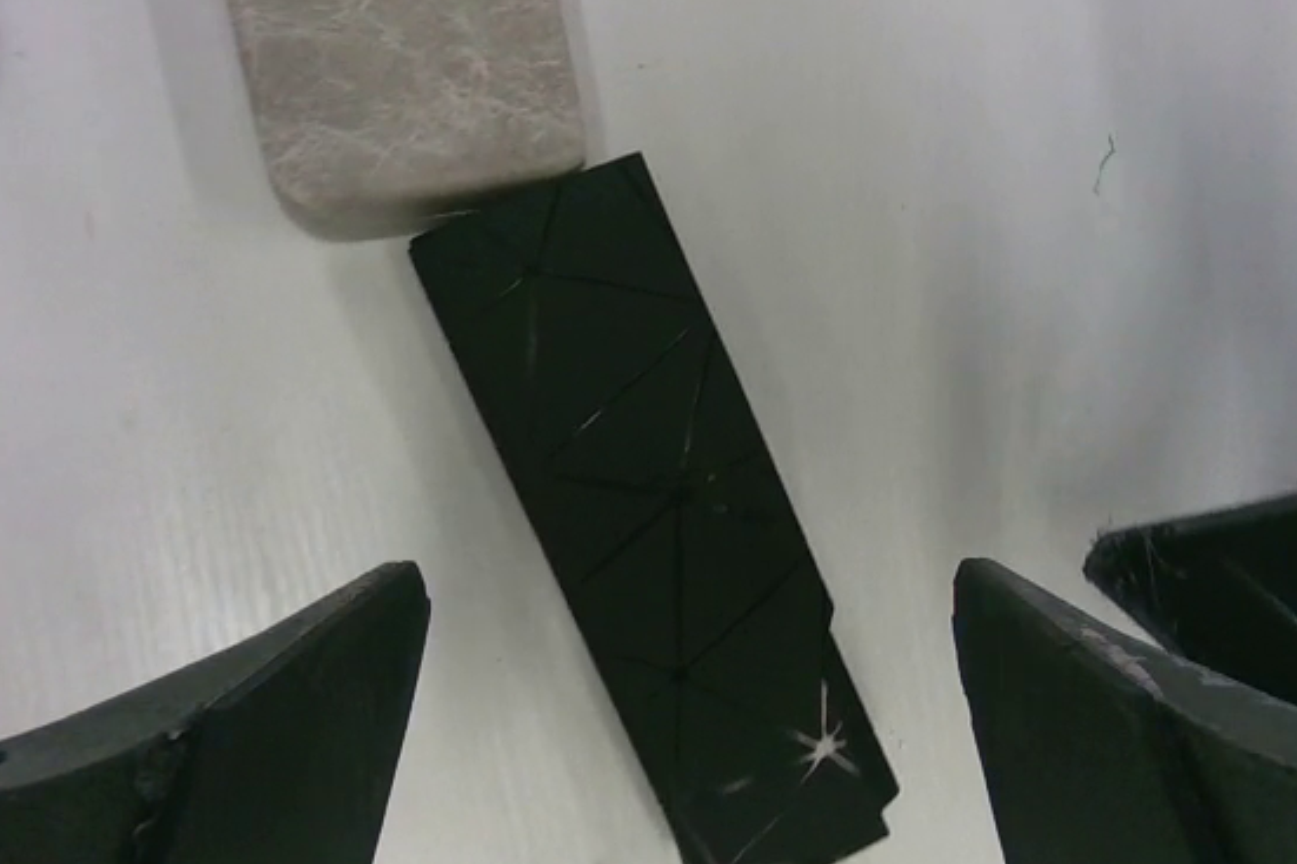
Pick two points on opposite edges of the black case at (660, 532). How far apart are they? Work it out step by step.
Physical size ≈ 5.3 cm
Edges: (556, 578), (779, 482)
Size in the image = √((779 − 556)² + (578 − 482)²) = 243 px
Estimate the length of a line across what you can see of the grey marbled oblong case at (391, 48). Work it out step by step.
Physical size ≈ 6.4 cm
Edges: (245, 80), (560, 12)
Size in the image = √((560 − 245)² + (80 − 12)²) = 322 px
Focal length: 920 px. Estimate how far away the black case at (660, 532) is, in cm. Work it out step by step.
Distance from the camera = focal length × physical size ÷ size in the image = 920 × 5.3 ÷ 243 = 20.1 cm
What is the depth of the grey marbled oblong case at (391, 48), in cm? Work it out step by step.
Distance from the camera = focal length × physical size ÷ size in the image = 920 × 6.4 ÷ 322 = 18.3 cm
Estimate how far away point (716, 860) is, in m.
0.20
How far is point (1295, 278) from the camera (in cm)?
26.9
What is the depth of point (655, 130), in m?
0.23
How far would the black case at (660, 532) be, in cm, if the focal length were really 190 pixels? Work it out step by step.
Distance from the camera = focal length × physical size ÷ size in the image = 190 × 5.3 ÷ 243 = 4.1 cm
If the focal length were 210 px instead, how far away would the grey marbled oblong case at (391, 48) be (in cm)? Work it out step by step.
Distance from the camera = focal length × physical size ÷ size in the image = 210 × 6.4 ÷ 322 = 4.2 cm
